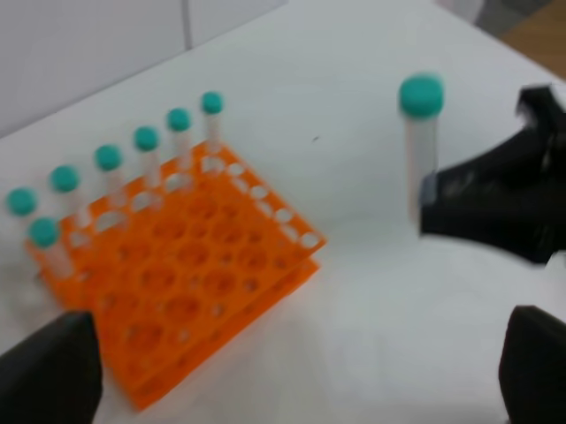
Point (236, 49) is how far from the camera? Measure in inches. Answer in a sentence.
That's 28.5 inches.
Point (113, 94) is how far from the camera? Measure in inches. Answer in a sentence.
That's 26.5 inches.
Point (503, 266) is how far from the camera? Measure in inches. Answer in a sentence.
That's 20.4 inches.
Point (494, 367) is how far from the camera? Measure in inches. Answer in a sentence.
That's 18.1 inches.
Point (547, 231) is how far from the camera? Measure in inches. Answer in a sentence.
That's 10.8 inches.
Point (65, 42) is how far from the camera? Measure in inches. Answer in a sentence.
That's 23.3 inches.
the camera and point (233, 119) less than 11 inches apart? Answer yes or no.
No.
